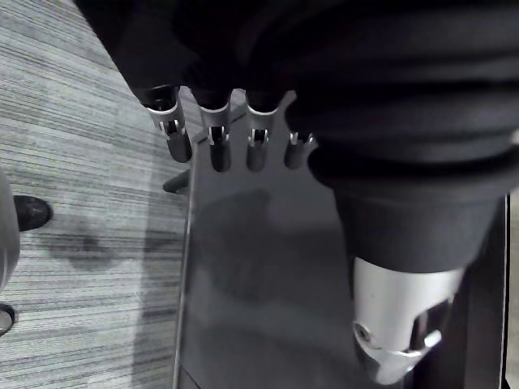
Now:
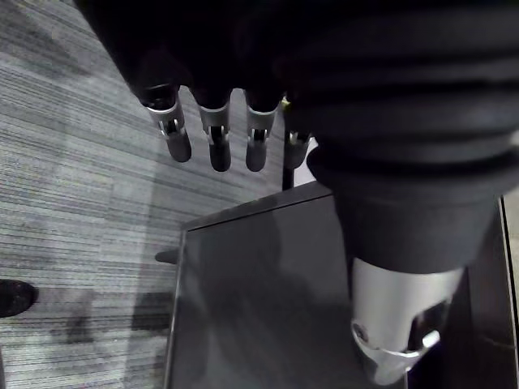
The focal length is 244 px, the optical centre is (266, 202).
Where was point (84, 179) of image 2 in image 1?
[89, 103]
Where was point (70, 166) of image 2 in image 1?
[74, 87]
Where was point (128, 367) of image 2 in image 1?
[143, 283]
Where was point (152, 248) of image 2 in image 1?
[159, 177]
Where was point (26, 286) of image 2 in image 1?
[42, 203]
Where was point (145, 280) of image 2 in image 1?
[155, 208]
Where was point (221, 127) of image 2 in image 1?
on the gripper
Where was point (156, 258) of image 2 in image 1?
[164, 187]
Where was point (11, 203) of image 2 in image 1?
[20, 121]
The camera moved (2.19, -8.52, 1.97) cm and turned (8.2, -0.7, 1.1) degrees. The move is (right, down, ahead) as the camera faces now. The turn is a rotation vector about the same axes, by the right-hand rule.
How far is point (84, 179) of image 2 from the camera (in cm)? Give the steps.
In image 1: (89, 103)
Lens distortion: small
With the camera's turn undone = (89, 103) rotated by (-8.2, 0.7, -1.1) degrees = (100, 145)
Parallax in y = 145 - 179 = -34 px
Pixels from centre = 145 - 202 = -57 px
Depth = (focal length * move down - pixels from centre * move ahead) / parallax = (244 * (-8.52) - (-57) * 1.97) / (-34) = (-2078.88 - (-112.29)) / (-34) = -1966.59 / (-34) = 57.8 cm
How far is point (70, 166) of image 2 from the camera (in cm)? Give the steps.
In image 1: (74, 87)
Lens distortion: small
With the camera's turn undone = (74, 87) rotated by (-8.2, 0.7, -1.1) degrees = (87, 131)
Parallax in y = 131 - 166 = -35 px
Pixels from centre = 131 - 202 = -71 px
Depth = (focal length * move down - pixels from centre * move ahead) / parallax = (244 * (-8.52) - (-71) * 1.97) / (-35) = (-2078.88 - (-139.87)) / (-35) = -1939.01 / (-35) = 55.4 cm
